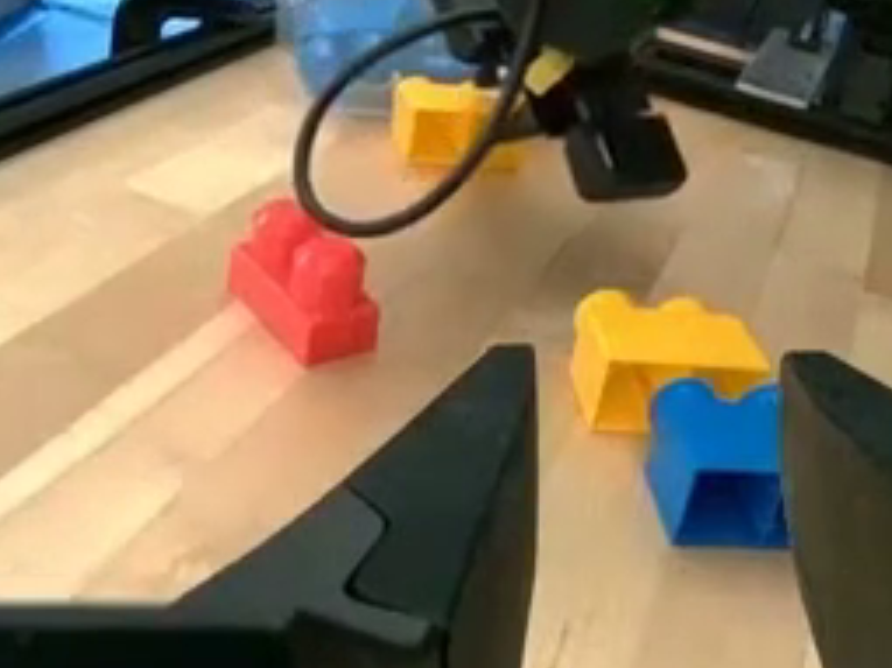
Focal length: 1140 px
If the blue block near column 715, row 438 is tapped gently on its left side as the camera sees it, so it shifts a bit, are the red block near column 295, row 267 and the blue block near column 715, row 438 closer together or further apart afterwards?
Further apart
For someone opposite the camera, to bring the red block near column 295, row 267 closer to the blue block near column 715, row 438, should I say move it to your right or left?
Left
